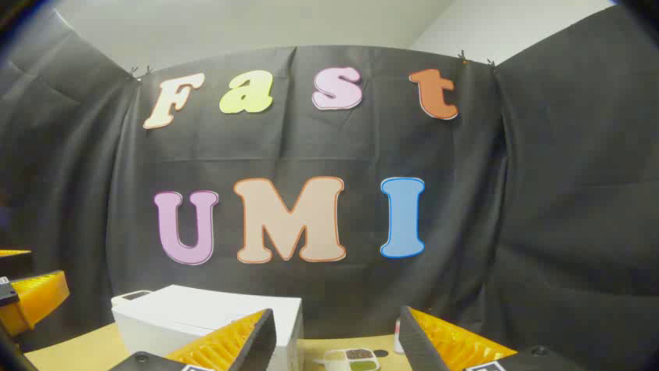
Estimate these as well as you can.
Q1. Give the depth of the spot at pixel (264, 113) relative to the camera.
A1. 875 millimetres

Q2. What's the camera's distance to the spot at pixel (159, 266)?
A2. 748 millimetres

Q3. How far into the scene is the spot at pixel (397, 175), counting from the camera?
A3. 858 millimetres

